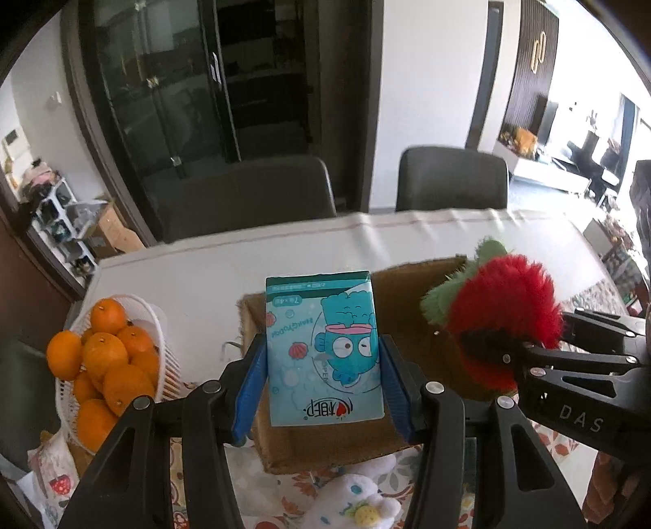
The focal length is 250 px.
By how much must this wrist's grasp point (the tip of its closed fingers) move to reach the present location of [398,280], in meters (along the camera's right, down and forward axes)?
(0.071, -0.032, 0.096)

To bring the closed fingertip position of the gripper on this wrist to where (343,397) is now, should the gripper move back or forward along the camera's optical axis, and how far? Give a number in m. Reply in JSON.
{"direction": "back", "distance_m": 0.033}

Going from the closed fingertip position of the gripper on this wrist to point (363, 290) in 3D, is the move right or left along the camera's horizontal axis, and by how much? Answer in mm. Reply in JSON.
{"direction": "right", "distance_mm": 19}

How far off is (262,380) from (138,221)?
172.8 centimetres

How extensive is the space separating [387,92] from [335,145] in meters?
0.51

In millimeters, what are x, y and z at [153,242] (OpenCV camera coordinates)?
(-1208, -243, 1483)

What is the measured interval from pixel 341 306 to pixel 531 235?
64.8cm

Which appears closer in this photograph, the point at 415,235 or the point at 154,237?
the point at 415,235

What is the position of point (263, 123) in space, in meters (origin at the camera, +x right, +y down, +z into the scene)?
(-0.716, -1.847, 2.562)

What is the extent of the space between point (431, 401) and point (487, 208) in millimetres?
677

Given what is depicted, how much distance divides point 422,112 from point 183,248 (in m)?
1.27

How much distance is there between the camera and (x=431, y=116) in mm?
1044

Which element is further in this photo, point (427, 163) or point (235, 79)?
point (235, 79)

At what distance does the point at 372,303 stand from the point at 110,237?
165.5 cm

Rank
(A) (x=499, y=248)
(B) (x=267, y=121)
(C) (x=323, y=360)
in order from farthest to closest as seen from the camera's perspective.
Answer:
1. (B) (x=267, y=121)
2. (A) (x=499, y=248)
3. (C) (x=323, y=360)

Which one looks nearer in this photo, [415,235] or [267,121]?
[415,235]

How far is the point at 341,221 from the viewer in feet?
1.59

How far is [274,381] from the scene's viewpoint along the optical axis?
0.10 meters

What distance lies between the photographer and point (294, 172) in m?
0.44

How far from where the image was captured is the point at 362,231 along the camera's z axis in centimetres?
46.8

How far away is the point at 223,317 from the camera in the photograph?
14.34 inches

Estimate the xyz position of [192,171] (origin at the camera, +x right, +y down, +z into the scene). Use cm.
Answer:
(-75.3, -60.7, 121.3)

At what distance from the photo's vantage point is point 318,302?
11.2 cm

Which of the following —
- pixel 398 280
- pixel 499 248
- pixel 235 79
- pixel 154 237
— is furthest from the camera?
pixel 235 79

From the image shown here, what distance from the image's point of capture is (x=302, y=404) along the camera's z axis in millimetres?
96

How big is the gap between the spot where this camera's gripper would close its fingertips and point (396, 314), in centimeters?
17.1

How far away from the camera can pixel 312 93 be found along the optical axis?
3.614 ft
